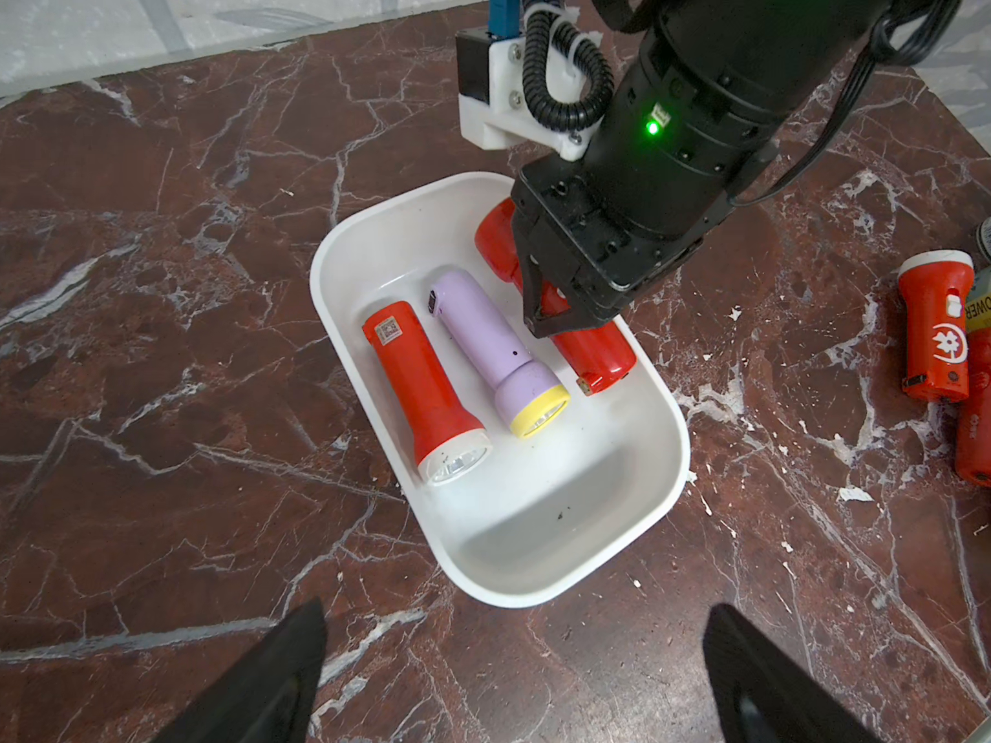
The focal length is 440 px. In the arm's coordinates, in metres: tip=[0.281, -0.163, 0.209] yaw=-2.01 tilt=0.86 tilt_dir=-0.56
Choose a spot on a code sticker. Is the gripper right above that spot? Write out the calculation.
Code sticker: at (389, 329)
Spot straight below the gripper: (478, 591)
Offset right in the picture ≈ -0.061 m
Offset up in the picture ≈ 0.149 m
Picture right, in the arm's axes = (cos(yaw), sin(yaw)) = (cos(-2.01), sin(-2.01)) = (-0.425, -0.905)
Picture up, in the arm's axes = (-sin(yaw), cos(yaw)) = (0.905, -0.425)
Move = offset right * picture right + offset up * picture up = -0.061 * (-0.425, -0.905) + 0.149 * (0.905, -0.425) = (0.161, -0.008) m
Goal = tip + move = (0.281, -0.163) + (0.161, -0.008) = (0.442, -0.171) m
Distance to move = sqrt(0.161^2 + (-0.008)^2) = 0.161 m
Lined up (within 0.02 m)? 0.161 >= 0.02, so no
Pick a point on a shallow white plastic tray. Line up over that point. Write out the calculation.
Shallow white plastic tray: at (570, 491)
Spot straight below the gripper: (478, 591)
Offset right in the picture ≈ 0.066 m
Offset up in the picture ≈ 0.057 m
Picture right, in the arm's axes = (cos(yaw), sin(yaw)) = (cos(-2.01), sin(-2.01)) = (-0.425, -0.905)
Picture up, in the arm's axes = (-sin(yaw), cos(yaw)) = (0.905, -0.425)
Move = offset right * picture right + offset up * picture up = 0.066 * (-0.425, -0.905) + 0.057 * (0.905, -0.425) = (0.024, -0.084) m
Goal = tip + move = (0.281, -0.163) + (0.024, -0.084) = (0.305, -0.247) m
Distance to move = sqrt(0.024^2 + (-0.084)^2) = 0.087 m
Lined up before the move (within 0.02 m)? 0.087 >= 0.02, so no
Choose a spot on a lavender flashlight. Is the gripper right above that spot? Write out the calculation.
Lavender flashlight: at (531, 397)
Spot straight below the gripper: (478, 591)
Offset right in the picture ≈ 0.032 m
Offset up in the picture ≈ 0.104 m
Picture right, in the arm's axes = (cos(yaw), sin(yaw)) = (cos(-2.01), sin(-2.01)) = (-0.425, -0.905)
Picture up, in the arm's axes = (-sin(yaw), cos(yaw)) = (0.905, -0.425)
Move = offset right * picture right + offset up * picture up = 0.032 * (-0.425, -0.905) + 0.104 * (0.905, -0.425) = (0.081, -0.073) m
Goal = tip + move = (0.281, -0.163) + (0.081, -0.073) = (0.362, -0.236) m
Distance to move = sqrt(0.081^2 + (-0.073)^2) = 0.109 m
Lined up (within 0.02 m)? 0.109 >= 0.02, so no
